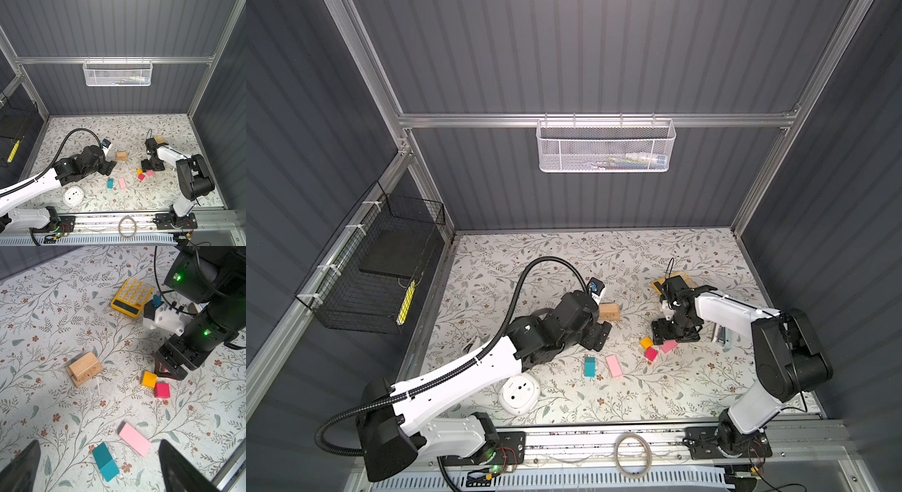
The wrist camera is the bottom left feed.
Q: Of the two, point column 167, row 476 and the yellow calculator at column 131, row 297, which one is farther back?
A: The yellow calculator at column 131, row 297.
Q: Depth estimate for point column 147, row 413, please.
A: About 32.2 cm.
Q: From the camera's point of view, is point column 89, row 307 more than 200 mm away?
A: Yes.
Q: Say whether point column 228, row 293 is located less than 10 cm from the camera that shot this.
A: No.
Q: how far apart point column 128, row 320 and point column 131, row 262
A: About 24.0 cm.
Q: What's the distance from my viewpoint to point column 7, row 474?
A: About 5.7 cm.
